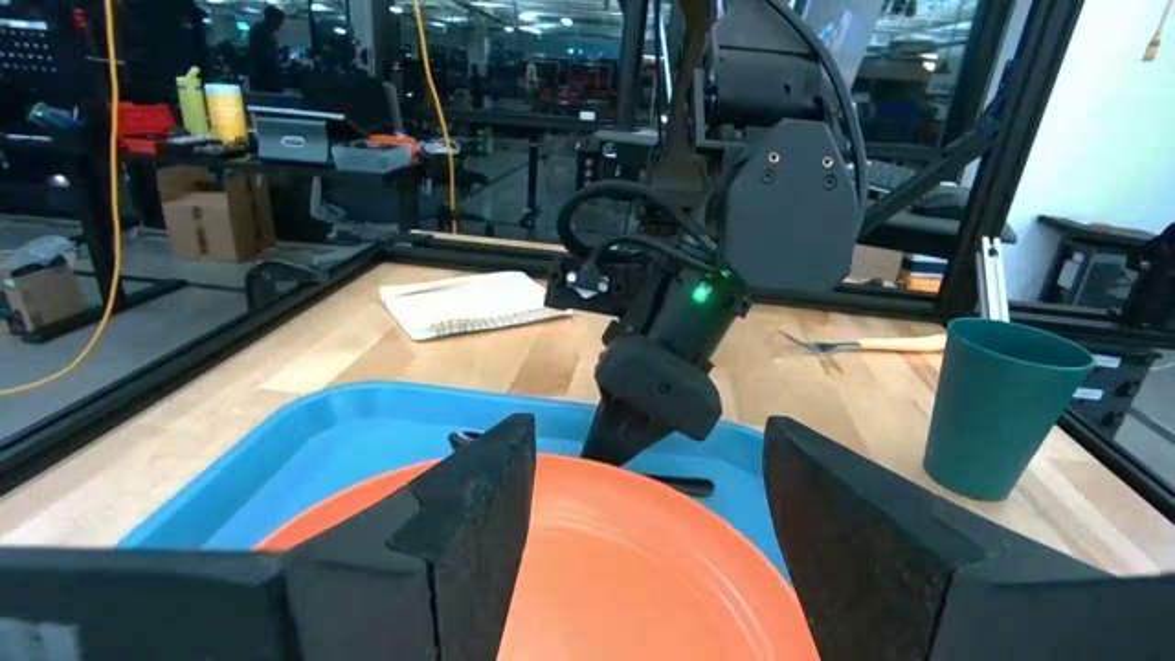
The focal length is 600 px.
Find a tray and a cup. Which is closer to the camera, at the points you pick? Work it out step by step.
Tray: pixel (357, 430), depth ≈ 41.9 cm
Cup: pixel (1014, 368), depth ≈ 37.0 cm
Compare the depths: 37.0 < 41.9
Answer: cup
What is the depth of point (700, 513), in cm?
32.0
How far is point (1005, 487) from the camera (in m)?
0.414
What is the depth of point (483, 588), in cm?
7.5
